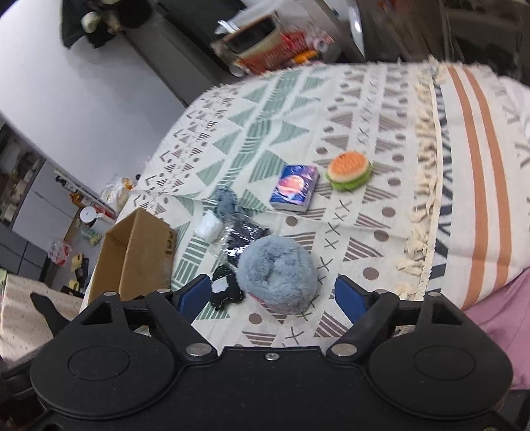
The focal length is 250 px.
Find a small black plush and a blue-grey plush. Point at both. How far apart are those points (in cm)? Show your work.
Small black plush: pixel (232, 293), depth ≈ 30.7 cm
Blue-grey plush: pixel (277, 271), depth ≈ 24.7 cm
Difference in the image plane ≈ 7.1 cm
Depth difference = 30.7 - 24.7 = 6.0 cm
Total distance = √(difference in the image plane² + depth difference²) = √(7.1² + 6.0²) = 9.3 cm
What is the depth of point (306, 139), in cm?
39.2
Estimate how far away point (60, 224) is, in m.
1.86
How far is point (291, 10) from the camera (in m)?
0.57
